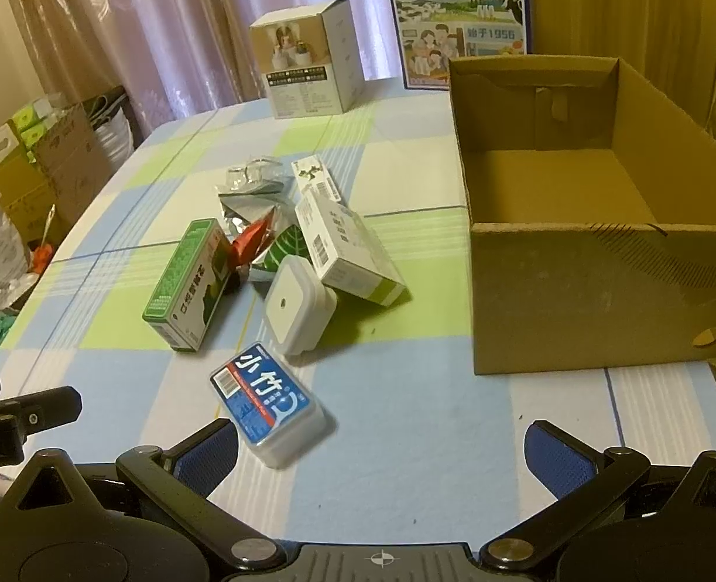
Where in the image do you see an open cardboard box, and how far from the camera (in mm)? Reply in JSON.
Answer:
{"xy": [606, 240], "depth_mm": 205}

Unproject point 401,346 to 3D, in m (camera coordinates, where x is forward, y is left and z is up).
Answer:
(0.341, -0.034, -0.044)

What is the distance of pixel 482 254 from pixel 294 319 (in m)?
0.159

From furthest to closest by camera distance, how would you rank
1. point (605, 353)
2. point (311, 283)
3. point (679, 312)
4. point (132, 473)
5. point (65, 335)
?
point (65, 335)
point (311, 283)
point (605, 353)
point (679, 312)
point (132, 473)

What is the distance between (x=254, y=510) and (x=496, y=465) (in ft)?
0.538

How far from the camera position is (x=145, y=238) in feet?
1.811

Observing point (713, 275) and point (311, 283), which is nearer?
point (713, 275)

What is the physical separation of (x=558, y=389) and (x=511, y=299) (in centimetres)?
9.0

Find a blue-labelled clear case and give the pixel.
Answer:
[266, 402]

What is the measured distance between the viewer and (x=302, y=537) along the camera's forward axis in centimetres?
24.6

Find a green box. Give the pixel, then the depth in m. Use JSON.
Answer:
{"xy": [189, 283], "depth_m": 0.367}

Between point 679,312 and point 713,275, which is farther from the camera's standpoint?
point 679,312

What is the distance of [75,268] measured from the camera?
0.548m

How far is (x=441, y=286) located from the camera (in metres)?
0.380

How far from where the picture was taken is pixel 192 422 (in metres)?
0.328

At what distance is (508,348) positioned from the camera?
0.279 metres

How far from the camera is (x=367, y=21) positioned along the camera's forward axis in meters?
1.384

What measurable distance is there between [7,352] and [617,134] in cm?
84.6

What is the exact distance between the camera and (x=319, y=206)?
0.391m

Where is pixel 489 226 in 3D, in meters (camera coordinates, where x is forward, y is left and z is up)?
(0.218, -0.067, 0.034)

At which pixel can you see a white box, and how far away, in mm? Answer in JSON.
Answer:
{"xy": [348, 246], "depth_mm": 352}

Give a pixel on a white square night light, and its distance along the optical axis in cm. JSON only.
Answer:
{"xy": [295, 311], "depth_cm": 32.9}
